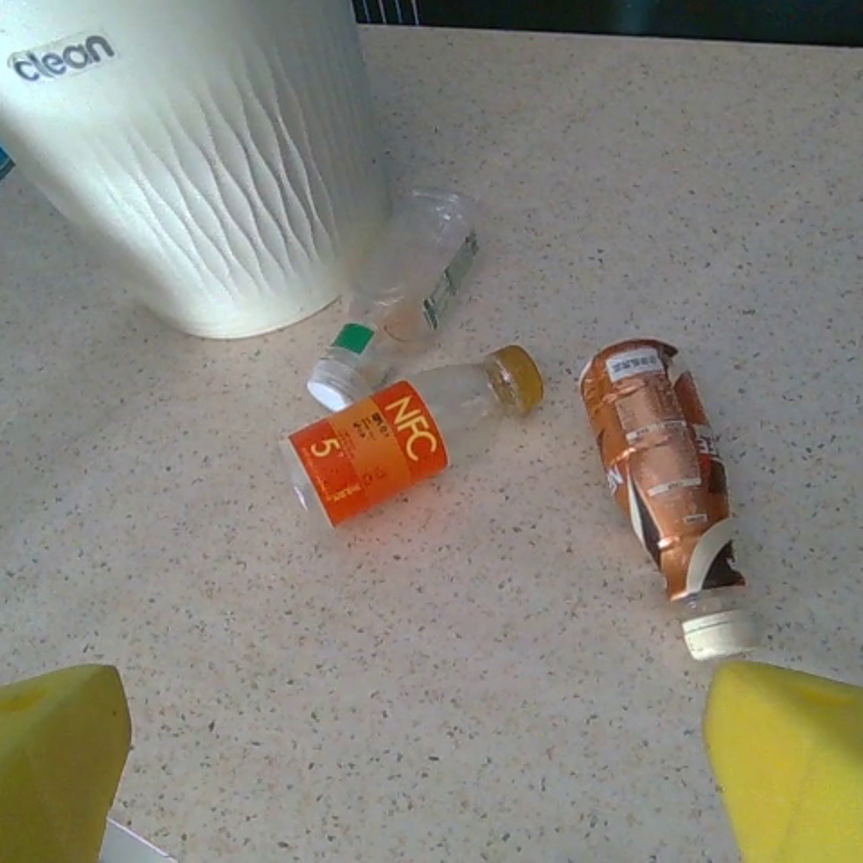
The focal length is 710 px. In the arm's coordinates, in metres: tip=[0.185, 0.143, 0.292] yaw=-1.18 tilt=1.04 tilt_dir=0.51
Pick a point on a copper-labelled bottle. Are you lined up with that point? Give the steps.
Copper-labelled bottle: pixel (660, 471)
Going straight down, the gripper lands at: (533, 829)
Gap right in the image ≈ 0.081 m
Gap up in the image ≈ 0.152 m
Image right, in the arm's axes = (cos(yaw), sin(yaw)) = (cos(-1.18), sin(-1.18)) = (0.381, -0.925)
Image up, in the arm's axes = (-sin(yaw), cos(yaw)) = (0.925, 0.381)
Move = gap right * image right + gap up * image up = 0.081 * (0.381, -0.925) + 0.152 * (0.925, 0.381) = (0.171, -0.017) m
Goal = tip + move = (0.185, 0.143) + (0.171, -0.017) = (0.356, 0.126) m
Distance to move = sqrt(0.171^2 + (-0.017)^2) = 0.172 m
Lined up (within 0.02 m)? 0.172 >= 0.02, so no
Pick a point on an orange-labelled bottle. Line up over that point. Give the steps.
Orange-labelled bottle: pixel (371, 452)
Going straight down, the gripper lands at: (533, 829)
Gap right in the image ≈ -0.066 m
Gap up in the image ≈ 0.179 m
Image right, in the arm's axes = (cos(yaw), sin(yaw)) = (cos(-1.18), sin(-1.18)) = (0.381, -0.925)
Image up, in the arm's axes = (-sin(yaw), cos(yaw)) = (0.925, 0.381)
Move = gap right * image right + gap up * image up = -0.066 * (0.381, -0.925) + 0.179 * (0.925, 0.381) = (0.140, 0.129) m
Goal = tip + move = (0.185, 0.143) + (0.140, 0.129) = (0.325, 0.272) m
Distance to move = sqrt(0.140^2 + 0.129^2) = 0.190 m
Lined up before the move (within 0.02 m)? 0.190 >= 0.02, so no
